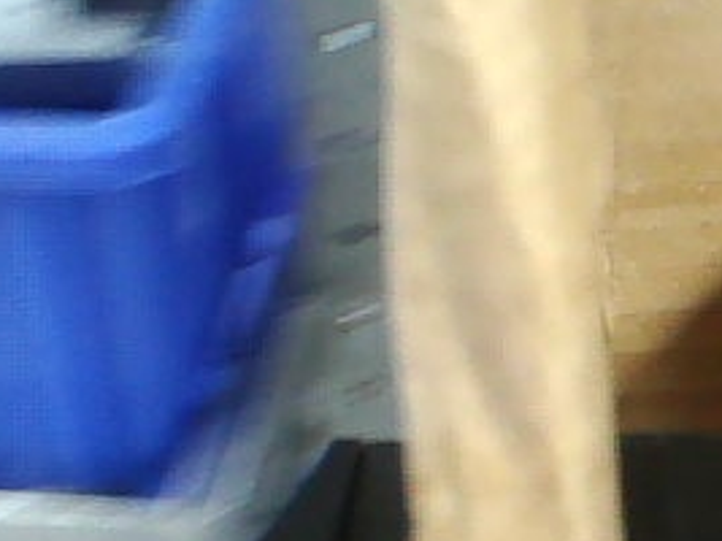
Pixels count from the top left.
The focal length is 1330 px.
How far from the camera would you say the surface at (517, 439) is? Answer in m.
Its depth is about 0.07m.
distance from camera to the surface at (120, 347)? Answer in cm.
Approximately 47cm.
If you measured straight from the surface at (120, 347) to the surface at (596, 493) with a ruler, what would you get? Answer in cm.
That's roughly 41cm.
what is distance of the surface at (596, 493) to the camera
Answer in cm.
The camera is 7cm from the surface at (596, 493).
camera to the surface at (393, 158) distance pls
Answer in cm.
I'd estimate 7cm.
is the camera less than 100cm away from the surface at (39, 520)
Yes
